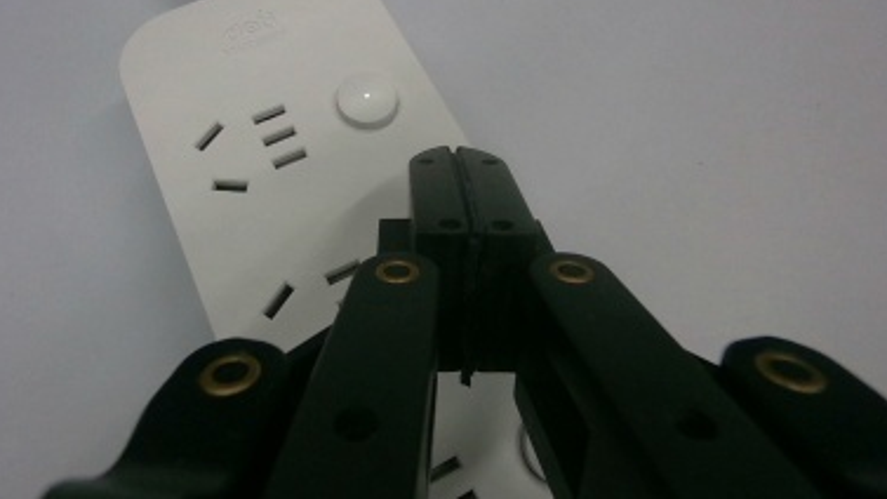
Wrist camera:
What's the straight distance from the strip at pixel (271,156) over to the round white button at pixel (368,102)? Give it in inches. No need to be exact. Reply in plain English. About 1 inch apart.
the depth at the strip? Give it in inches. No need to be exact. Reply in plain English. 5 inches or so.
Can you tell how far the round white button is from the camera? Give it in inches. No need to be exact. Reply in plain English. Depth: 5 inches.
